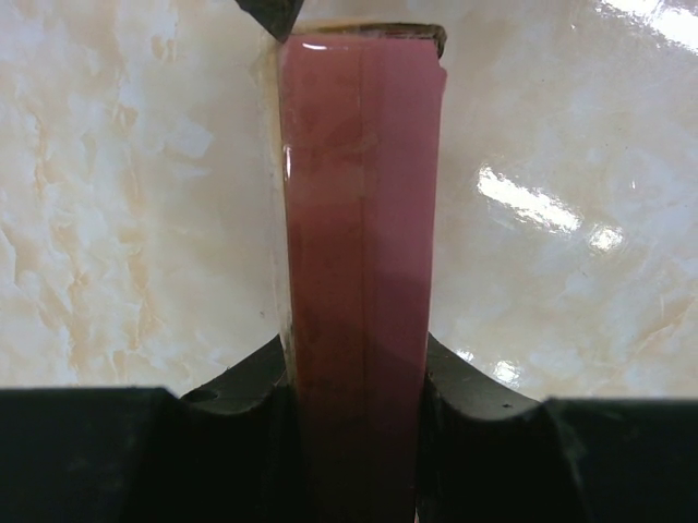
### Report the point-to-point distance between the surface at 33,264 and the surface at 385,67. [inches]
7.6 inches

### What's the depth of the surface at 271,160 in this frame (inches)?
6.0 inches

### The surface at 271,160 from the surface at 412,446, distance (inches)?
5.1 inches

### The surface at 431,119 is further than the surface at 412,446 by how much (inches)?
1.0 inches

